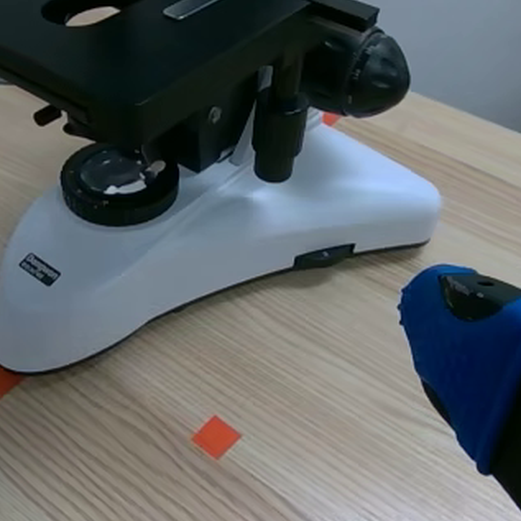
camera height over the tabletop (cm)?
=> 30.7cm
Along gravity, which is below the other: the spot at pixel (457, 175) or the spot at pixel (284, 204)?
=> the spot at pixel (457, 175)
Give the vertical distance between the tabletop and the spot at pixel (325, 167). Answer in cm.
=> 5.7cm
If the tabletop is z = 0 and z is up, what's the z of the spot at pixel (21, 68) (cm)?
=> 18.1cm
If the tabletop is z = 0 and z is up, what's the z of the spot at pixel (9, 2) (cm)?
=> 18.5cm
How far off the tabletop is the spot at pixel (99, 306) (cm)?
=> 4.6cm
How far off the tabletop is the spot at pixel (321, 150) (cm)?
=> 6.0cm
